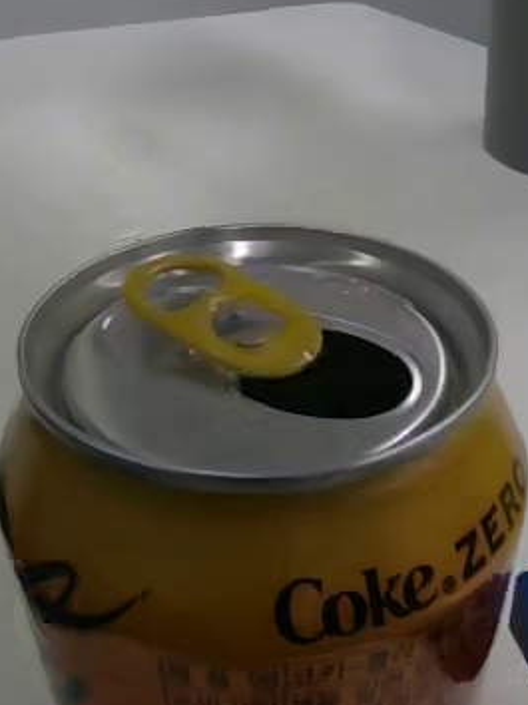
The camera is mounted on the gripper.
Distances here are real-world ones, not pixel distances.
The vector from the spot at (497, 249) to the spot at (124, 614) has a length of 35.4 cm.
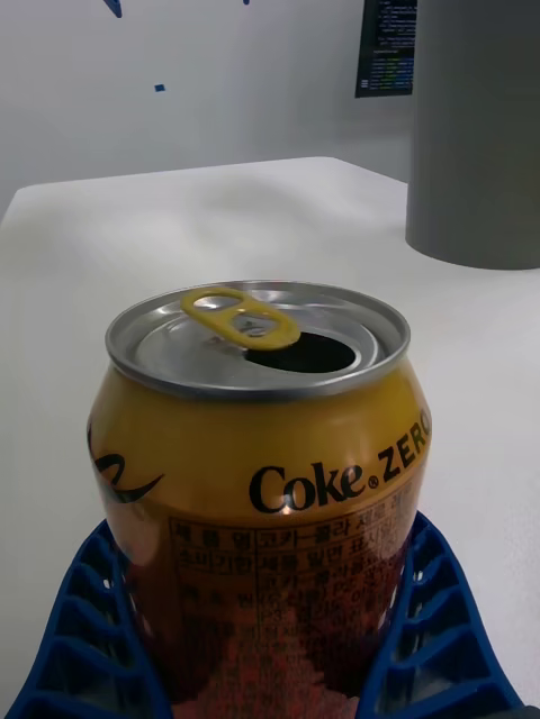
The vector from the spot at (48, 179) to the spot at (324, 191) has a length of 112.3 cm.
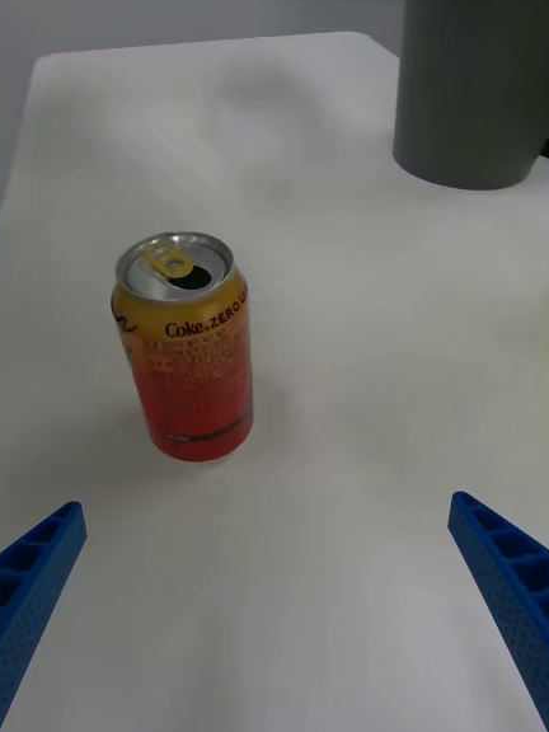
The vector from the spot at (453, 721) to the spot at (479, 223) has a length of 42.6 cm.
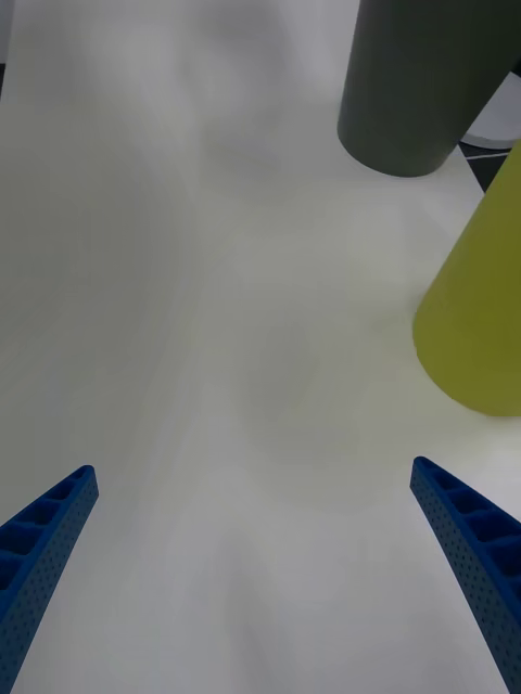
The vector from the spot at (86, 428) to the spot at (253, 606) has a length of 19.7 cm.
